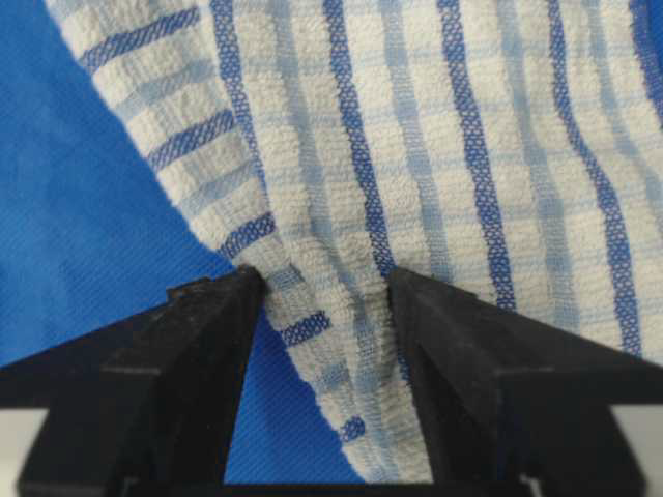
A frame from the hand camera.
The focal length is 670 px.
camera to pixel 497,188 distance pls
(in millimetres) Use a full sentence.
Along the camera's viewing axis, pixel 497,188 is 154 mm out.
Camera distance of pixel 628,299 in millimetres? Use a full sentence.
In this image, the depth of pixel 628,299 is roughly 155 mm.
Work out how far pixel 347,51 is from the camera's viewpoint. (in millimetres) Use a full sentence.
Pixel 347,51 appears at a camera distance of 155 mm.
Depth of pixel 248,126 from the viewer in millimetres? Use a full sentence.
The camera is separated from pixel 248,126 by 152 mm.
